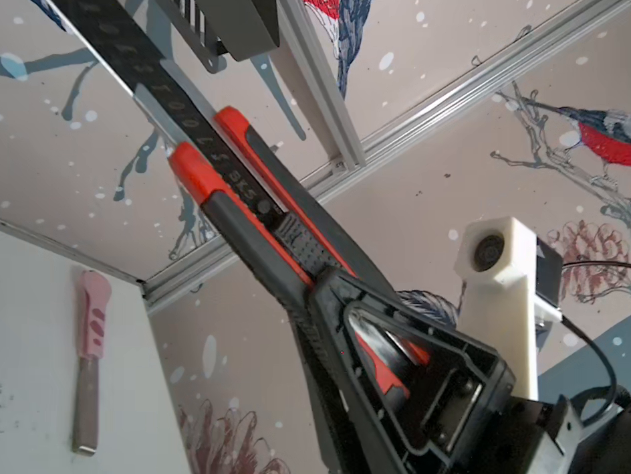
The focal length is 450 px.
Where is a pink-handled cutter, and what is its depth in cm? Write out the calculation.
Location: (97, 290)
Edge pixels: (87, 455), (97, 272)
Span in pixels = sqrt((97 - 87)^2 + (455 - 272)^2) = 183 px
Real span: about 22.9 cm
Distance from the camera = focal length * real span / span in pixels = 450 * 22.9 / 183 = 56.3 cm
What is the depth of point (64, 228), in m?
0.625
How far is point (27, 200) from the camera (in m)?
0.563
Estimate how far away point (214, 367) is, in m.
0.748
